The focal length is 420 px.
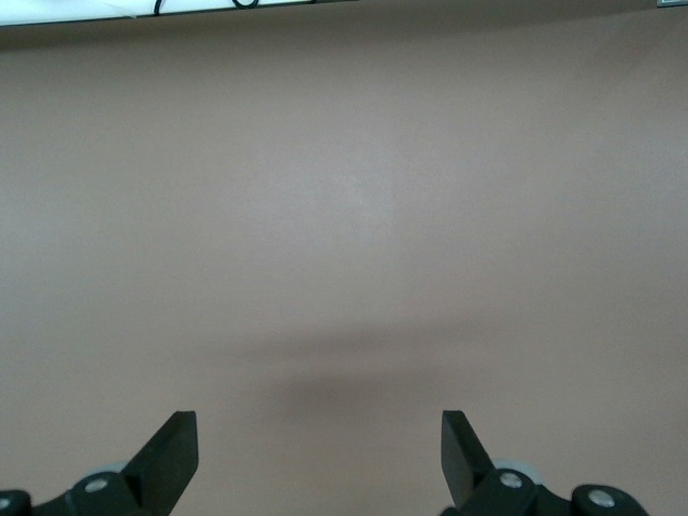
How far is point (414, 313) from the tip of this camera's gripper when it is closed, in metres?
0.429

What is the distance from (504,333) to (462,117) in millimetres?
305

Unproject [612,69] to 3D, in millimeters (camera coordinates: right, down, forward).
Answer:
(364, -266, 567)

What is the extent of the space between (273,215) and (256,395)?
0.256 meters

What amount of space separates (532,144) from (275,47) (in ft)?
1.246

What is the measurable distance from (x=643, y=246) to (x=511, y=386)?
267mm

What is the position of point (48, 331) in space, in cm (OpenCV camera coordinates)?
(-42.9, 9.9, 59.3)

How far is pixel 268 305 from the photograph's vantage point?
589mm

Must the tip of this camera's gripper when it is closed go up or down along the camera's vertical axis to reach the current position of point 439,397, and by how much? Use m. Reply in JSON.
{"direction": "down", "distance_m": 0.126}

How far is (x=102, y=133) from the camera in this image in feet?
1.905

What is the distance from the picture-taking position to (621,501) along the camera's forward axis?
93 mm

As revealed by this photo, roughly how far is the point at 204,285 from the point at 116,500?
51.3 centimetres

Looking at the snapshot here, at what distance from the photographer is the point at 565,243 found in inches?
22.60

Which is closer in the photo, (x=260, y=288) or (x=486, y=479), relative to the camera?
(x=486, y=479)

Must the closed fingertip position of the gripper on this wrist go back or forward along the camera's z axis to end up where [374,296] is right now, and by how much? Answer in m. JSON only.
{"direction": "forward", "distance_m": 0.420}

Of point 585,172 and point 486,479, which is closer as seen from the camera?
point 486,479

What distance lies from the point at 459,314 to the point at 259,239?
29.8 cm

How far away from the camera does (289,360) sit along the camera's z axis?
0.592m

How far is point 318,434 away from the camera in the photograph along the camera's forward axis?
59.1cm

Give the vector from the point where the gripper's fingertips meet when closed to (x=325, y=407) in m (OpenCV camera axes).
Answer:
(-0.021, 0.143, 0.424)

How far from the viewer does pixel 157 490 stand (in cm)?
12.0

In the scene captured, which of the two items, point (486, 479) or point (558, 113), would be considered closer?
point (486, 479)

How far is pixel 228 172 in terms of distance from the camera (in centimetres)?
58.0

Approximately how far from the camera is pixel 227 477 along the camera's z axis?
1.956 ft

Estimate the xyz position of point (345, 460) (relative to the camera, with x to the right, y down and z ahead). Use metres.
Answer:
(-0.003, 0.282, 0.590)
